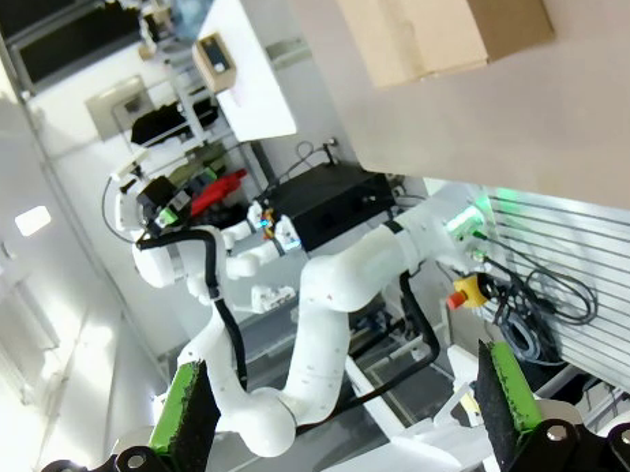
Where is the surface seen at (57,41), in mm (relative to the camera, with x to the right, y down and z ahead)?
(-2725, -2070, 4509)

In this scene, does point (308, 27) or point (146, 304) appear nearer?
point (308, 27)

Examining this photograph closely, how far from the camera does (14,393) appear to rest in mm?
2292

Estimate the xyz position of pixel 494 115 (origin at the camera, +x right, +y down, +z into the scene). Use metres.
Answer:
(0.236, -0.161, 0.616)

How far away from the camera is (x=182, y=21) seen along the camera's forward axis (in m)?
4.122

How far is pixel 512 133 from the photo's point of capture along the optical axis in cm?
60.1

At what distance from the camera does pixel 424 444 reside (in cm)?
110.3

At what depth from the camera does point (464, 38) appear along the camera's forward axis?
1.447 feet

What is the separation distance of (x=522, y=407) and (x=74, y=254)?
16.752 ft

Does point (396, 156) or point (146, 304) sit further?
point (146, 304)

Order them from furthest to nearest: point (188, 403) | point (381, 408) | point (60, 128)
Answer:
point (60, 128), point (381, 408), point (188, 403)

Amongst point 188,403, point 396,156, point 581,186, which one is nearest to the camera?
point 188,403

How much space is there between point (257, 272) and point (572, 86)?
258.9cm

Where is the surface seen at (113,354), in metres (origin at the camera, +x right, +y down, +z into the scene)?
(-1.861, 1.079, 4.248)

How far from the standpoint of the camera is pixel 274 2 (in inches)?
60.85

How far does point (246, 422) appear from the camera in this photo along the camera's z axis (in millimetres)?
931

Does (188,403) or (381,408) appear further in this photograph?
(381,408)

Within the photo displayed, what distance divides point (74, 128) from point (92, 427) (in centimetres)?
329.1

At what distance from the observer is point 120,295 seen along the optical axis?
5406 millimetres

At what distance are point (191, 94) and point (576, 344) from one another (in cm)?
486.9

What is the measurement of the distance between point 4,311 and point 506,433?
324.3 centimetres

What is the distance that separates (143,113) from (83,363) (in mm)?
2856

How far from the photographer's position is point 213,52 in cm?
193.9
